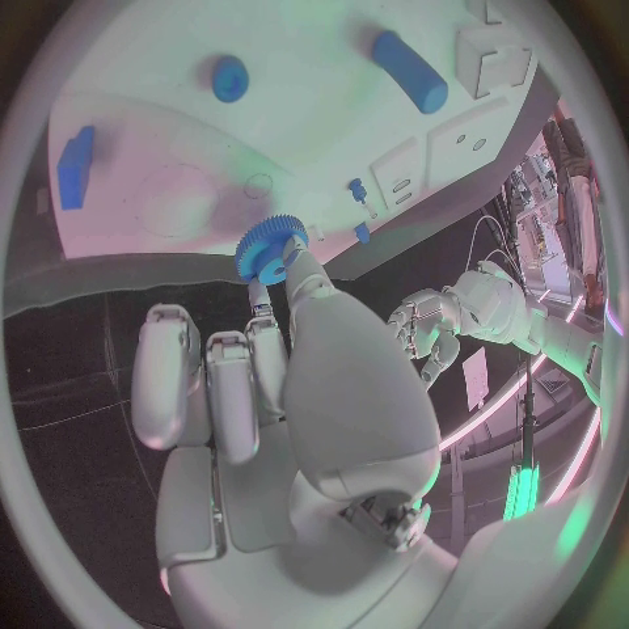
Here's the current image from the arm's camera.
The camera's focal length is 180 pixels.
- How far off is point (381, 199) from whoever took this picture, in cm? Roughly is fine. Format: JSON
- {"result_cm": 21}
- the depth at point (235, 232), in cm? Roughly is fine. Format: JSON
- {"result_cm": 16}
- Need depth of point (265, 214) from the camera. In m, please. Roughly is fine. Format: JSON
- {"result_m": 0.16}
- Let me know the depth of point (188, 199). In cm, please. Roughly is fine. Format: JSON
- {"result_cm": 10}
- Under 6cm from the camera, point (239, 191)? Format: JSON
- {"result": false}
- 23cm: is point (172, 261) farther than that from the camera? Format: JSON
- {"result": false}
